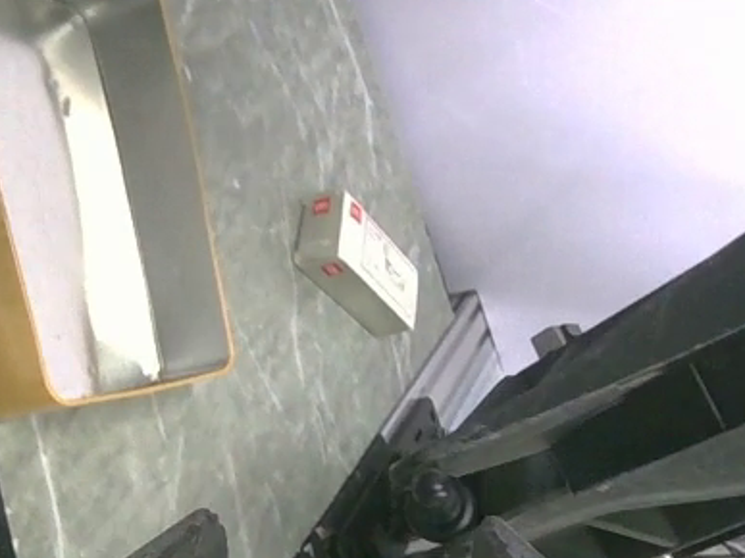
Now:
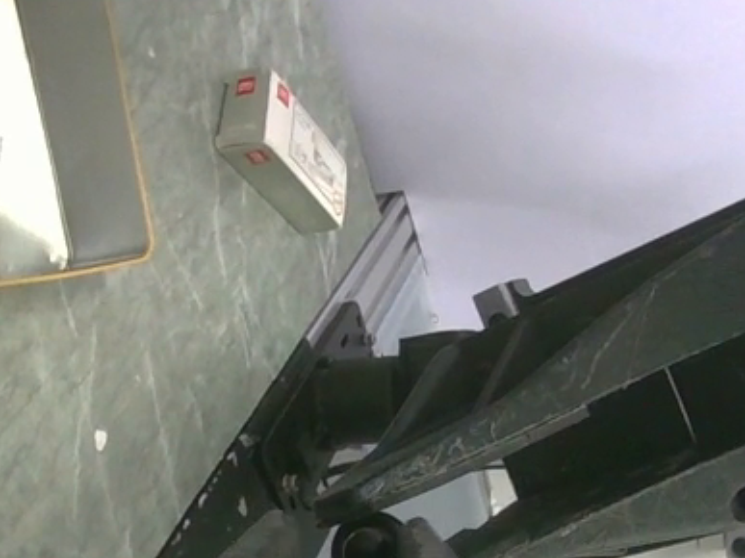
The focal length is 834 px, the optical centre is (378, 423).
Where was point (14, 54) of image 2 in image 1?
[116, 197]
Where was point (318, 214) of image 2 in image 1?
[390, 318]
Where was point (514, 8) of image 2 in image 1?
[575, 119]
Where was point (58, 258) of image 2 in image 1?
[151, 372]
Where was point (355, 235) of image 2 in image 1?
[428, 335]
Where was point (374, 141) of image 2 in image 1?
[447, 246]
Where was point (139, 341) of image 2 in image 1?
[222, 442]
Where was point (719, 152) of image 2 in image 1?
out of view
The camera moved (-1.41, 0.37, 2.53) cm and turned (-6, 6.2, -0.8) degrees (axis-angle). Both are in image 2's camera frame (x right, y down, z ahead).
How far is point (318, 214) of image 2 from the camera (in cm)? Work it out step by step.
Same point in image 1: (390, 318)
Lens distortion: small
With the camera's turn undone = (390, 318) rotated by (6, -6.2, 0.8) degrees = (301, 227)
Parallax in x = 301 - 318 = -17 px
Pixels from centre = 301 - 378 = -77 px
Depth = (focal length * move right - pixels from centre * move ahead) / parallax = (834 * (-1.41) - (-77) * 2.53) / (-17) = (-1175.94 - (-194.81)) / (-17) = -981.13 / (-17) = 57.7 cm
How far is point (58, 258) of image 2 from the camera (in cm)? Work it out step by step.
Same point in image 1: (151, 372)
Lens distortion: small
With the camera's turn undone = (151, 372) rotated by (6, -6.2, 0.8) degrees = (49, 276)
Parallax in y = 276 - 258 = 18 px
Pixels from centre = 276 - 423 = -147 px
Depth = (focal length * move down - pixels from centre * move ahead) / parallax = (834 * 0.37 - (-147) * 2.53) / 18 = (308.58 - (-371.91)) / 18 = 680.49 / 18 = 37.8 cm
